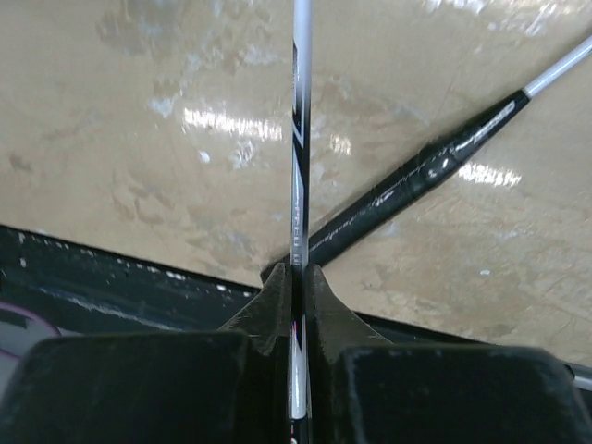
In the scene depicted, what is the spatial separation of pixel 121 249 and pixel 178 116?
0.474 feet

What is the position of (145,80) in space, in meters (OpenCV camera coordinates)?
(-0.113, -0.105, 0.258)

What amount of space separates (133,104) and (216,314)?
189mm

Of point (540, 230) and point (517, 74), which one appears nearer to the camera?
point (517, 74)

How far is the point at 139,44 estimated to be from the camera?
0.814 feet

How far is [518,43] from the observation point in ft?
0.65

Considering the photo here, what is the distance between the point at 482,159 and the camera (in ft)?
0.75

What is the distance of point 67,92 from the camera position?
0.28m

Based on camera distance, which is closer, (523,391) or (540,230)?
(523,391)

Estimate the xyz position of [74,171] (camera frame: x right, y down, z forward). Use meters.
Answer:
(-0.196, -0.048, 0.308)

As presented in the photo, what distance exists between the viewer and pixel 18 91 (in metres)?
0.29

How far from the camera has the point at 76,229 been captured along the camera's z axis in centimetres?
33.6

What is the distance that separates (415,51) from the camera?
212 mm

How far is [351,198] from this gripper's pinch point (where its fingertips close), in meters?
0.12

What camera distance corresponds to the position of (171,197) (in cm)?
29.6

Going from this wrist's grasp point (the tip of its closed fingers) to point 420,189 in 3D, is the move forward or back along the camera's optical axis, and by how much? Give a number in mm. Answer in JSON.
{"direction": "forward", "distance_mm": 75}

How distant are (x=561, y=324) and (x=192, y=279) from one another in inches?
11.65

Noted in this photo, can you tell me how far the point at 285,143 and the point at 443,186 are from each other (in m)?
0.11

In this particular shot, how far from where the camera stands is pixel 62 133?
29.4cm

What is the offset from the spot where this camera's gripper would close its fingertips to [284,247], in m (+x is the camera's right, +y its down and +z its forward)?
(-0.014, -0.002, 0.142)

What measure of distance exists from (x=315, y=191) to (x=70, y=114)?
20.4cm

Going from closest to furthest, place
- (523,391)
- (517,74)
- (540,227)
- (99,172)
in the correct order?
1. (523,391)
2. (517,74)
3. (540,227)
4. (99,172)

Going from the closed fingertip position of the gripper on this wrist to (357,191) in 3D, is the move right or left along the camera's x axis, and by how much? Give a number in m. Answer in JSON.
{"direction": "right", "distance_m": 0.039}

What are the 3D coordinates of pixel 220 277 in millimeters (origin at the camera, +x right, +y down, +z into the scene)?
(-73, 44, 321)

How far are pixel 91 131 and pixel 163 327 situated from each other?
191 millimetres

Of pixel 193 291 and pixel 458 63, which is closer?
pixel 458 63

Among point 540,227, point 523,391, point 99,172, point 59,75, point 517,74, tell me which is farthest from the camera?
point 99,172
